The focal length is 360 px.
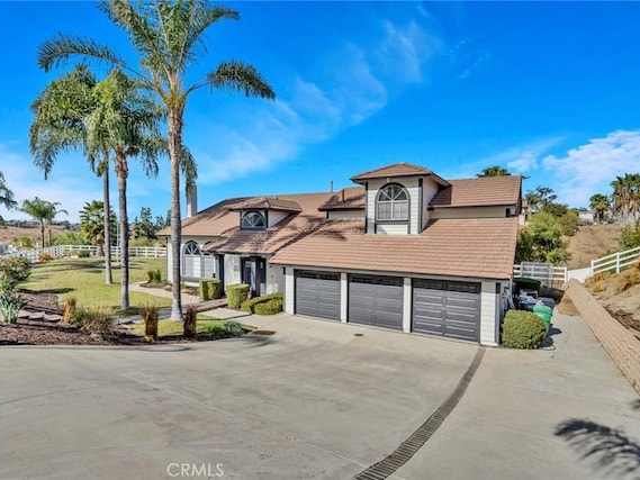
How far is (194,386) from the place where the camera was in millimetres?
7246

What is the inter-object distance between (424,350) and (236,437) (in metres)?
7.82

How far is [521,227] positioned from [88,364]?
99.8 feet

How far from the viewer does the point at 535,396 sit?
26.9 feet

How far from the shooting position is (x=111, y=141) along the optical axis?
14.2 meters

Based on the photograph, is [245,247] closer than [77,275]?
Yes

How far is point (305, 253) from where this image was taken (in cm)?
1626

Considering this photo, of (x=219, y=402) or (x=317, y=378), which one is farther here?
(x=317, y=378)

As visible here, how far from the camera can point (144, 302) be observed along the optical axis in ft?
59.1

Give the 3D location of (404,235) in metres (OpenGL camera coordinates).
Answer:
(3.67, 0.19, -15.56)

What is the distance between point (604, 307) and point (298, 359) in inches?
538

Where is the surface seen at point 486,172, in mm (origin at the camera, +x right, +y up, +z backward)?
(17904, 7247, -38615)

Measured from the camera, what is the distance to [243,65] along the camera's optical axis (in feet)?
45.7

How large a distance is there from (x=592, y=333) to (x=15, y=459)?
17099mm

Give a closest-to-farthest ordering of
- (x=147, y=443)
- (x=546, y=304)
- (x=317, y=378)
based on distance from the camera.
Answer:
(x=147, y=443) → (x=317, y=378) → (x=546, y=304)

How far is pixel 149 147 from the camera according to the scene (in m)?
18.5

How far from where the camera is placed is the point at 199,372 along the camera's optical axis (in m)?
8.29

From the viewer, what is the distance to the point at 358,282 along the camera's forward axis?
14.7 meters

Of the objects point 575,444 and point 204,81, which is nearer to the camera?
point 575,444

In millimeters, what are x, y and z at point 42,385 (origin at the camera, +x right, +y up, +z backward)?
(-4690, -2451, -5938)

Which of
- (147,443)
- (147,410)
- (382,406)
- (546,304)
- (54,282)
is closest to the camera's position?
(147,443)

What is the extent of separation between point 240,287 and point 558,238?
25.1 meters

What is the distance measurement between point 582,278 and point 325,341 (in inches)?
875
